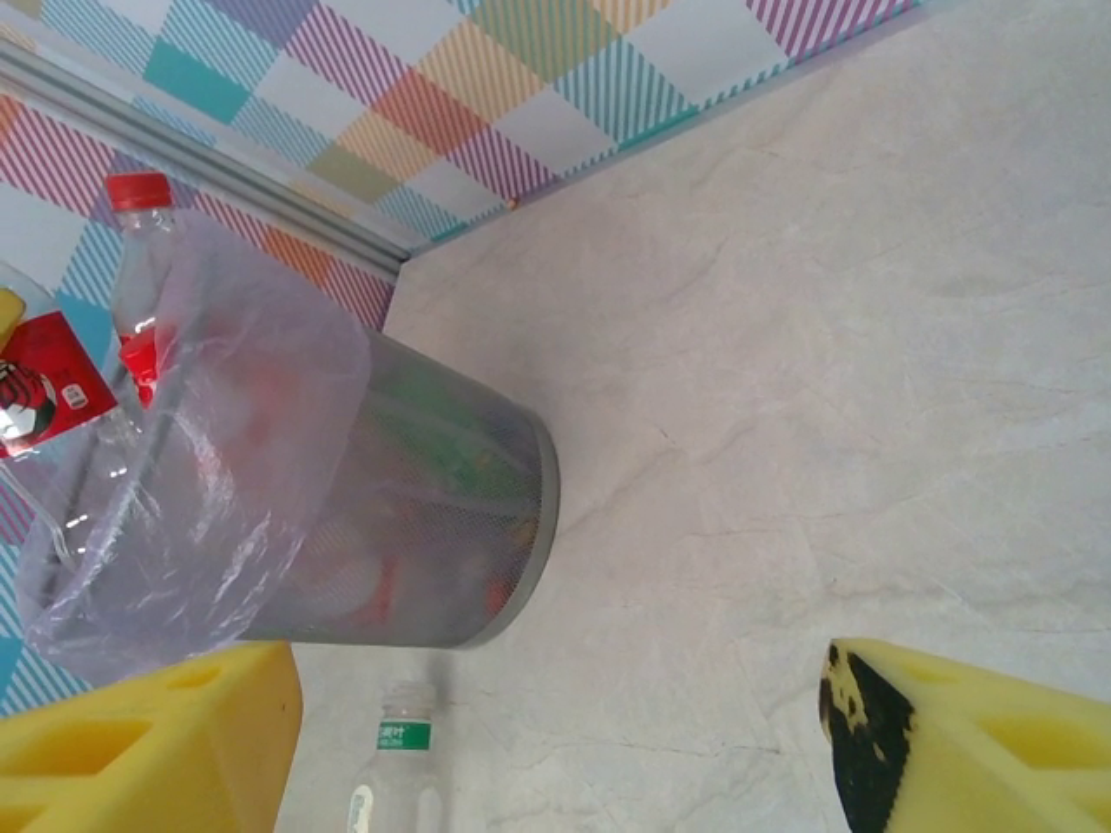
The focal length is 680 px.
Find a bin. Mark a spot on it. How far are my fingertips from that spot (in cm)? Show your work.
Where the fingertips would meet: at (558, 675), depth ≈ 9.3 cm
Bin: at (417, 521), depth ≈ 43.1 cm
Forward = object depth − fingertip depth = 43.1 − 9.3 = 33.8 cm
Right of the fingertips ≈ -8.4 cm
Down from the fingertips ≈ 3.0 cm
Distance = √(forward² + right² + down²) = √(33.8² + (-8.4)² + 3.0²) = 35.0 cm
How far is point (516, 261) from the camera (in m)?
0.68
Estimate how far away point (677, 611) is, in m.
0.40
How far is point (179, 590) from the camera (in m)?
0.34
